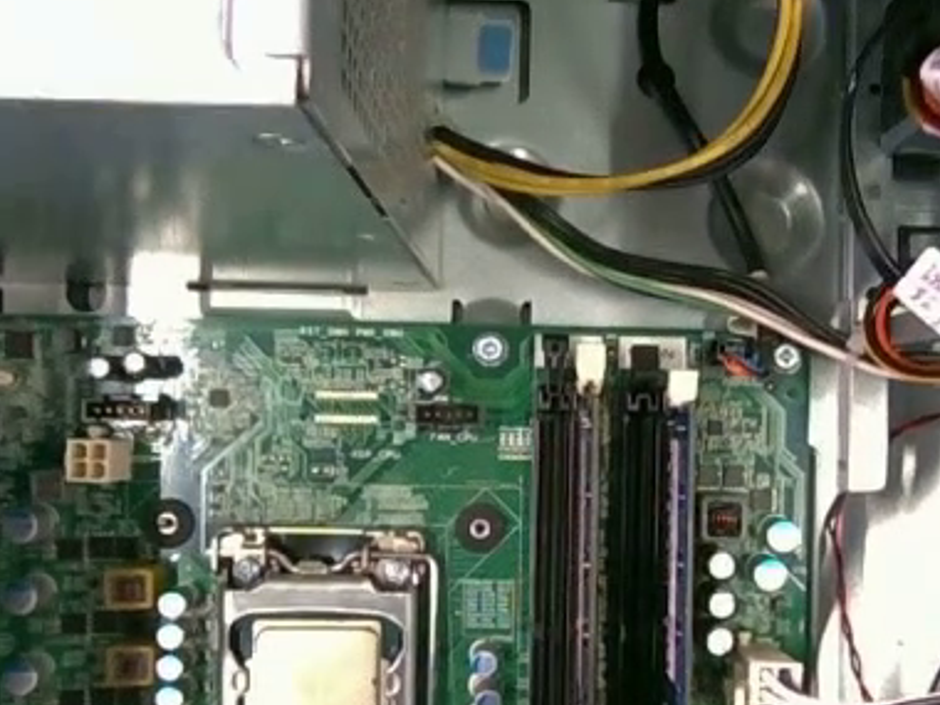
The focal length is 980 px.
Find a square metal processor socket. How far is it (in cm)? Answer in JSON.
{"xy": [312, 698], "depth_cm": 23.2}
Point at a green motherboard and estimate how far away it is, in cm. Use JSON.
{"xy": [110, 508], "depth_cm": 23.5}
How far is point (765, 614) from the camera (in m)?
0.23
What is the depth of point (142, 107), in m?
0.10
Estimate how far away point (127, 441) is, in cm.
23.3
